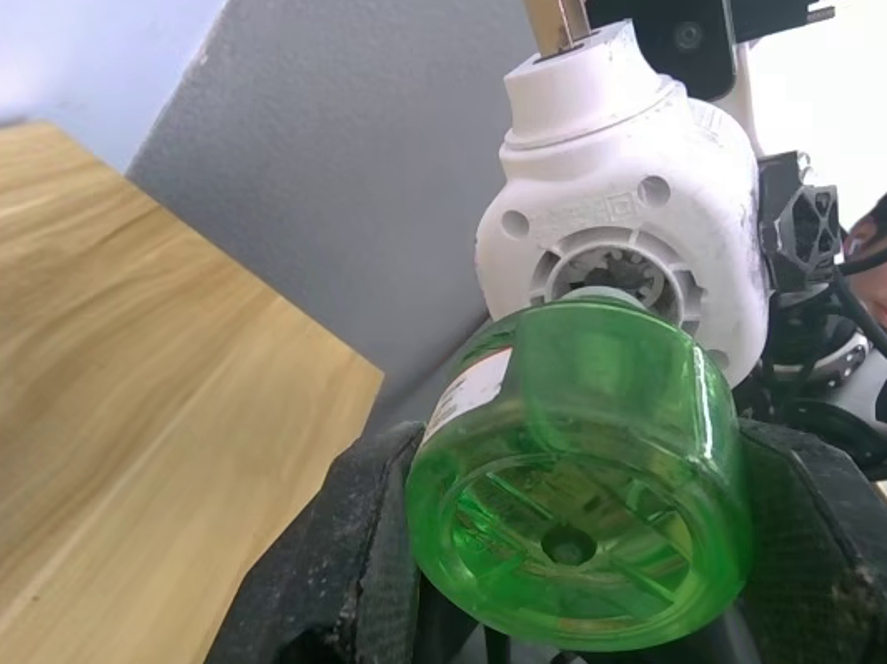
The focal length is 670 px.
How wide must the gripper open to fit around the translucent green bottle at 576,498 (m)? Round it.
0.04
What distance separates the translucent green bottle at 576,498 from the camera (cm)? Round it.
8
